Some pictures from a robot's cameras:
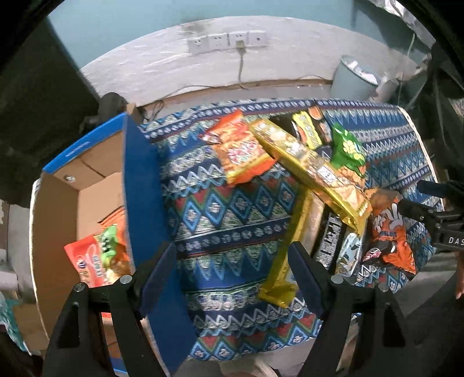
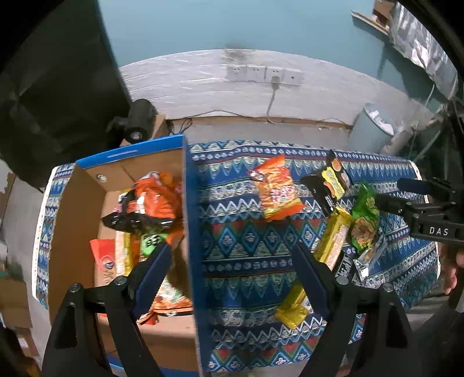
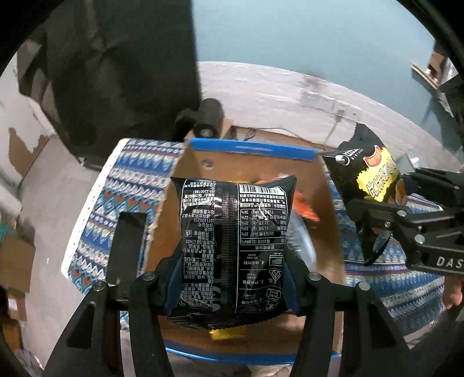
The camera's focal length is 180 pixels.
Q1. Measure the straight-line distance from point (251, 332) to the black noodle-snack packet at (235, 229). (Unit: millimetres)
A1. 224

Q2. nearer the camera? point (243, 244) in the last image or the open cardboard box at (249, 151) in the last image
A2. point (243, 244) in the last image

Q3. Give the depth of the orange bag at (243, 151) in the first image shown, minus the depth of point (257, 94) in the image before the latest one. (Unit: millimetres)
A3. -537

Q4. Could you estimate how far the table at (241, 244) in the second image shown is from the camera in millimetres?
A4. 260

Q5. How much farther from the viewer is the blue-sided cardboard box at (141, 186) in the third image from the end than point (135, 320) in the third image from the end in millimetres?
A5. 144

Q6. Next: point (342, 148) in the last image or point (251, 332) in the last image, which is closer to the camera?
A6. point (342, 148) in the last image

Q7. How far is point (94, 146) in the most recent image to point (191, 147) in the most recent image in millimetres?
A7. 493

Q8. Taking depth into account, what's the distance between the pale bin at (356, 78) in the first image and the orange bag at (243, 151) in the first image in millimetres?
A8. 763

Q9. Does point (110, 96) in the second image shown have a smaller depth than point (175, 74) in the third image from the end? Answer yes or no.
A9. yes

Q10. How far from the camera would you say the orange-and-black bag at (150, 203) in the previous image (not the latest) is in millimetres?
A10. 187

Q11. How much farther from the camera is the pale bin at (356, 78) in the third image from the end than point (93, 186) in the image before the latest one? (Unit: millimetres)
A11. 228

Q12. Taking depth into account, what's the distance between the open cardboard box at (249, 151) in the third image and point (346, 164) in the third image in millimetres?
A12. 204

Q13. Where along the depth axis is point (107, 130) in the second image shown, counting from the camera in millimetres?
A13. 593

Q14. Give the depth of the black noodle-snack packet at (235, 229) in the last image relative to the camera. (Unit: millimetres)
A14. 98

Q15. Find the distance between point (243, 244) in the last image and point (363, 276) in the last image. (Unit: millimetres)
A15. 321

